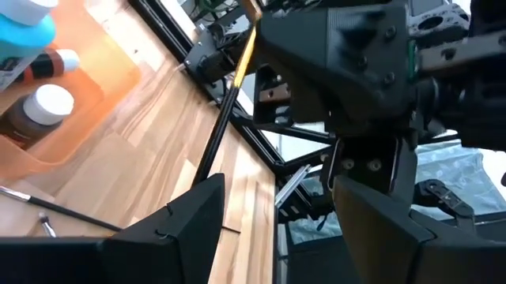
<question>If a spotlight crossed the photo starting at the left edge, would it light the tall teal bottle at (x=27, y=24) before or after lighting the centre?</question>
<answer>before</answer>
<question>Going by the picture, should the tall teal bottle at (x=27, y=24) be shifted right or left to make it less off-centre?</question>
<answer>right</answer>
